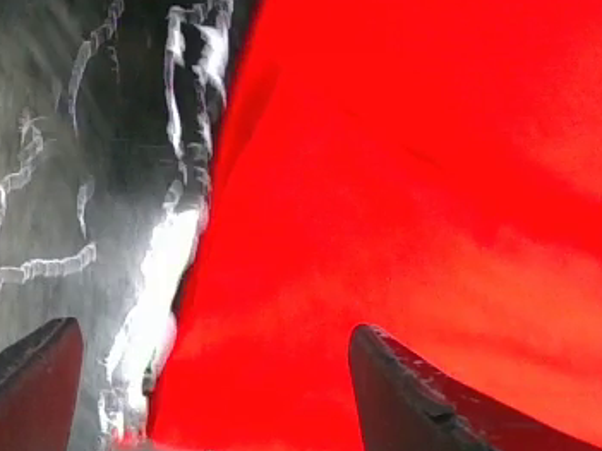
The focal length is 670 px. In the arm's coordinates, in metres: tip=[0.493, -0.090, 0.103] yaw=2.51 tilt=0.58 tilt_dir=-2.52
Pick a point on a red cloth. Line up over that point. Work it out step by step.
Red cloth: at (493, 151)
Where the gripper would land: (167, 232)
Gap right in the image: about 0.115 m
Gap up in the image: about 0.027 m
Image right, in the arm's axes = (cos(yaw), sin(yaw)) = (cos(2.51), sin(2.51)) = (-0.807, 0.590)
Image up, in the arm's axes = (-sin(yaw), cos(yaw)) = (-0.590, -0.807)
Move = gap right * image right + gap up * image up = 0.115 * (-0.807, 0.590) + 0.027 * (-0.590, -0.807) = (-0.109, 0.046) m
Target = tip + move = (0.493, -0.090) + (-0.109, 0.046) = (0.384, -0.044) m
Length of the move = sqrt((-0.109)^2 + 0.046^2) = 0.118 m
Already lined up (within 0.02 m)? 0.118 >= 0.02, so no
